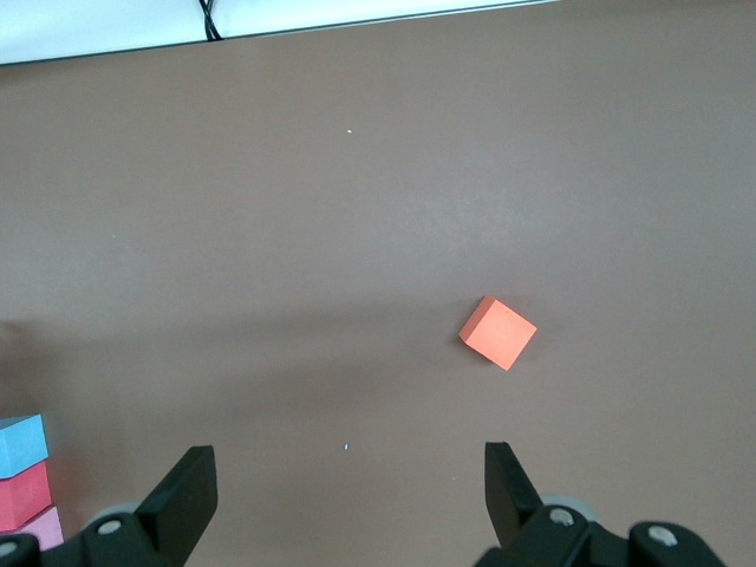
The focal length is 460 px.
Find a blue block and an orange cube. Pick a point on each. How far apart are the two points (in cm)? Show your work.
Blue block: pixel (21, 434), depth ≈ 57.9 cm
Orange cube: pixel (494, 331), depth ≈ 52.5 cm
Offset across the image ≈ 60.5 cm
Depth offset = 57.9 − 52.5 = 5.4 cm
Straight-line distance = √(offset across the image² + depth offset²) = √(60.5² + 5.4²) = 60.7 cm
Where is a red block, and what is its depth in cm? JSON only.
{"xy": [25, 493], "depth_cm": 58.1}
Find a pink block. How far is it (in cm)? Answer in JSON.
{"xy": [45, 526], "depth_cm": 59.8}
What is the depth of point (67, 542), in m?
0.104
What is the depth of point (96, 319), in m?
0.603
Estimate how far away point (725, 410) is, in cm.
57.5
